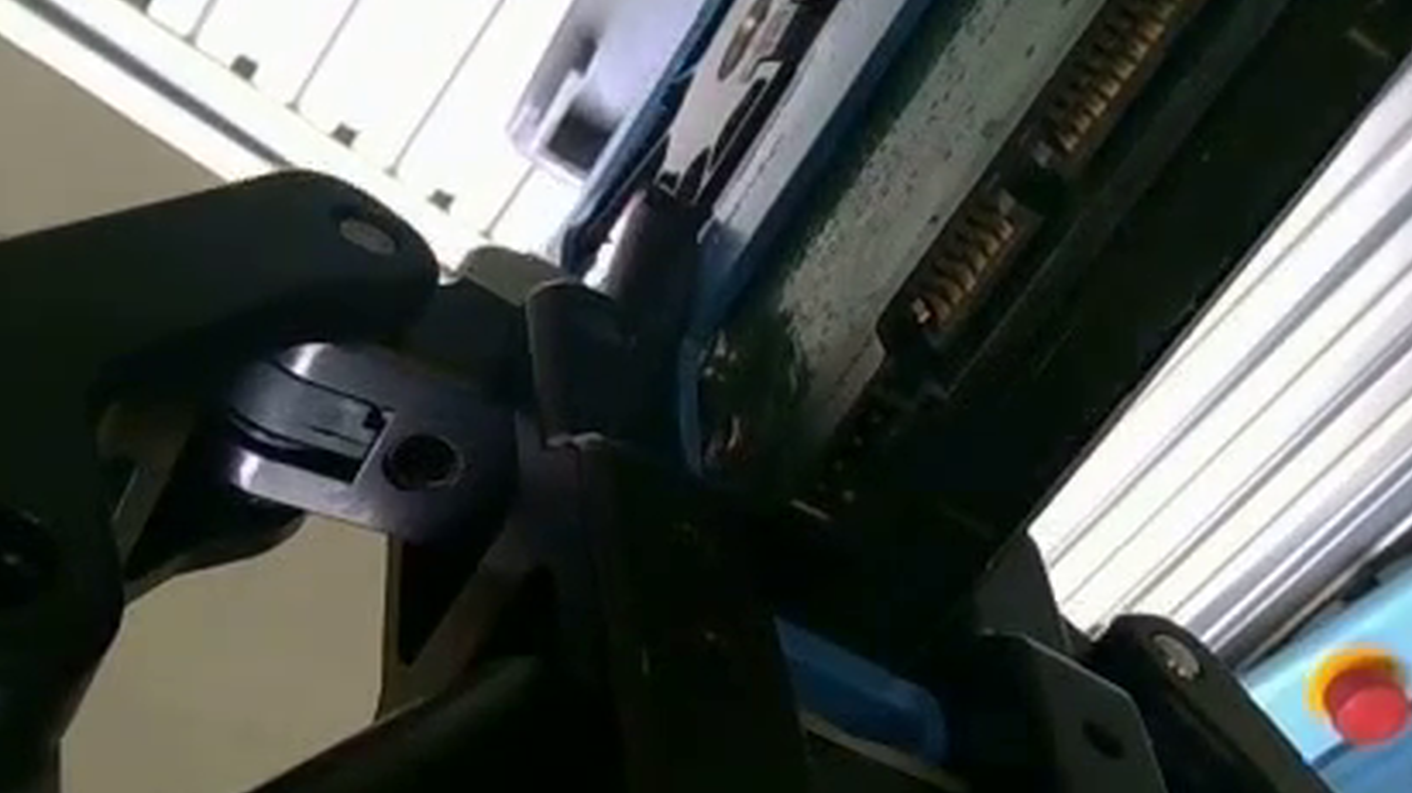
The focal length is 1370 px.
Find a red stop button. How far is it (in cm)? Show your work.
Position in the image: (1365, 698)
Edges: (1324, 703), (1410, 703)
Span in pixels = 1410 - 1324 = 86 px
Real span ≈ 3.1 cm
Depth = focal length · real span / span in pixels = 1370 · 3.1 / 86 = 49.4 cm
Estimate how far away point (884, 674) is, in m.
0.111
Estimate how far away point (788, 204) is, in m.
0.131
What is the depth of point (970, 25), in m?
0.117
